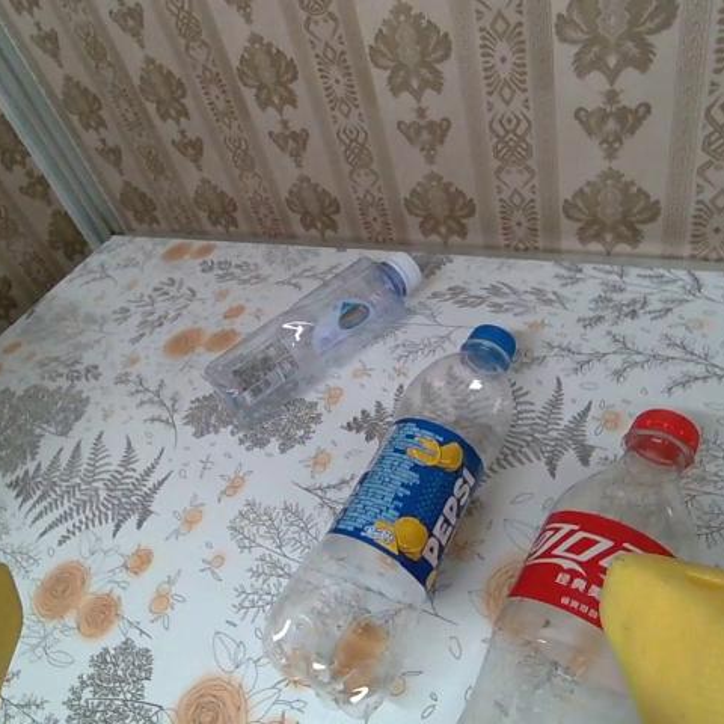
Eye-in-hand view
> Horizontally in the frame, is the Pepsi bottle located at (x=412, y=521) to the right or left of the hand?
right
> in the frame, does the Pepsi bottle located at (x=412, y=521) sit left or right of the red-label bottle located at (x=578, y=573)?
left
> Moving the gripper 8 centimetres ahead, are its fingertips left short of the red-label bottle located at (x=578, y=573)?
yes
